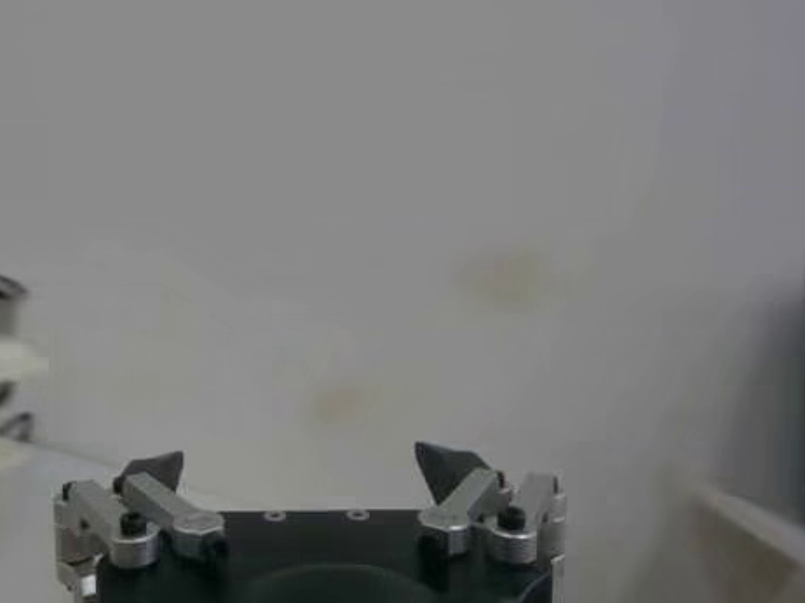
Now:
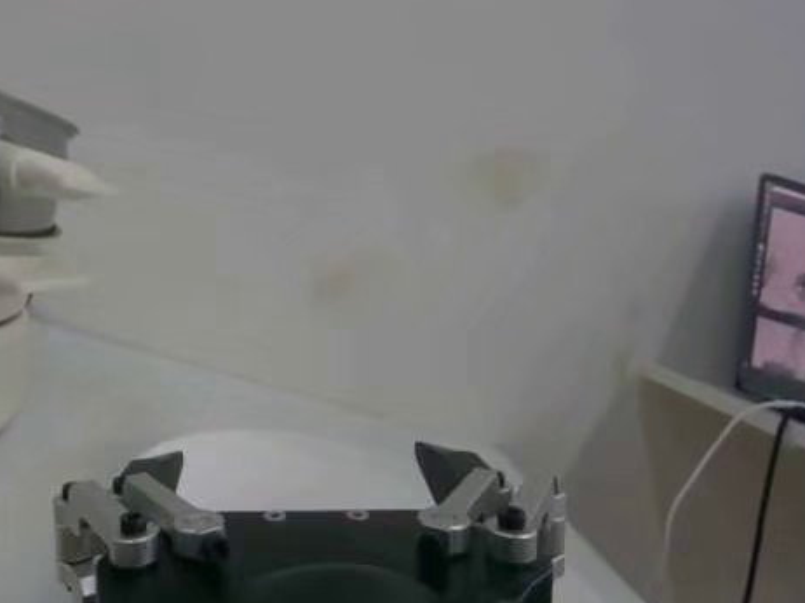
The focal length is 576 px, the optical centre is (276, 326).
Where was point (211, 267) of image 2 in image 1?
[206, 391]
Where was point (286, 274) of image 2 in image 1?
[283, 396]
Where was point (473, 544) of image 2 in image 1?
on the gripper
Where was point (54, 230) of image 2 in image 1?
[2, 396]
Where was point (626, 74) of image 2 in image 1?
[635, 171]
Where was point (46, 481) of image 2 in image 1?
out of view
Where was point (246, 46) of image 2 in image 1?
[232, 171]
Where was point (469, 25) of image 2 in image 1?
[458, 134]
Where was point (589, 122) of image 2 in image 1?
[600, 223]
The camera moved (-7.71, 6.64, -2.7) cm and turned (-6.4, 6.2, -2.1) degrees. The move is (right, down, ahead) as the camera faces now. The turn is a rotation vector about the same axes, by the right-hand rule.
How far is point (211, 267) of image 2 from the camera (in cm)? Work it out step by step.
Same point in image 1: (206, 391)
Lens distortion: small
Without the rotation = (206, 391) rotated by (6.4, -6.2, 2.1) degrees = (141, 323)
Shift in x = 141 - 211 = -70 px
Pixels from centre = 141 - 276 = -135 px
Depth = (focal length * move right - pixels from centre * move ahead) / shift = (576 * (-7.71) - (-135) * (-2.7)) / (-70) = (-4440.96 - 364.5) / (-70) = -4805.46 / (-70) = 68.6 cm
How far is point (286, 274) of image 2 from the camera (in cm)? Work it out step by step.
Same point in image 1: (283, 396)
Lens distortion: small
Without the rotation = (283, 396) rotated by (6.4, -6.2, 2.1) degrees = (219, 331)
Shift in x = 219 - 286 = -67 px
Pixels from centre = 219 - 276 = -57 px
Depth = (focal length * move right - pixels from centre * move ahead) / shift = (576 * (-7.71) - (-57) * (-2.7)) / (-67) = (-4440.96 - 153.9) / (-67) = -4594.86 / (-67) = 68.6 cm
